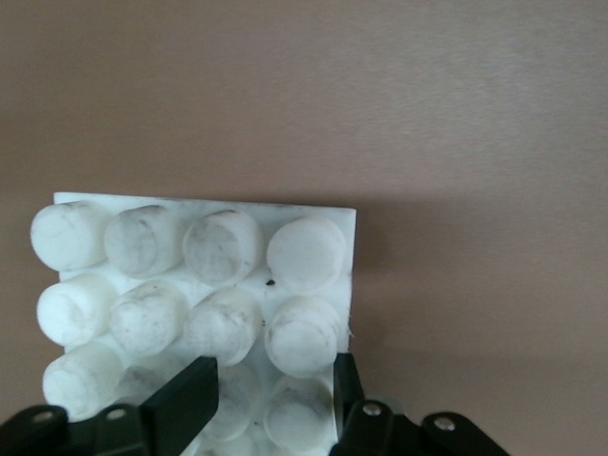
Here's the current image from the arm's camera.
> how far between the spot at pixel (220, 25) and the spot at pixel (175, 178)
(in centimetres) Don't use digits.
Six centimetres
> Need depth of the spot at pixel (210, 440) from the camera. (in centimetres) Don't use digits.
Sixteen centimetres
> Would you say the spot at pixel (251, 390) lies more than 8.7 centimetres from where the camera is?
Yes
